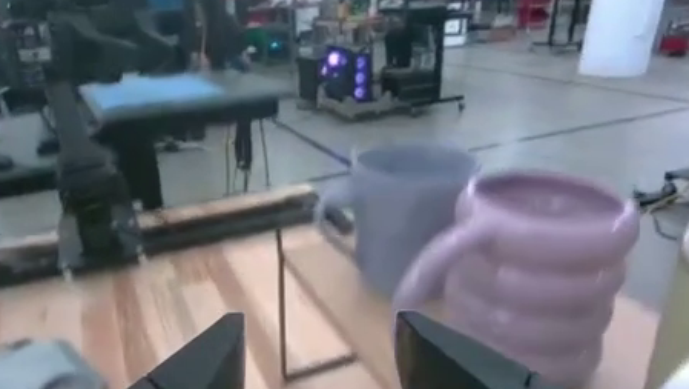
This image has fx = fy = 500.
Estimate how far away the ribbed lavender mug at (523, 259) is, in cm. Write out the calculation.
Physical size ≈ 9.1 cm
Edges: (452, 227), (613, 301)
Apparent size = √((613 - 452)² + (301 - 227)²) = 177 px
Distance = focal length · physical size / apparent size = 500 · 9.1 / 177 = 25.7 cm
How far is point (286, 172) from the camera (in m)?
3.28
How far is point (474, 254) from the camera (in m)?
0.26
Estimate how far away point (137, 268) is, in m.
0.74
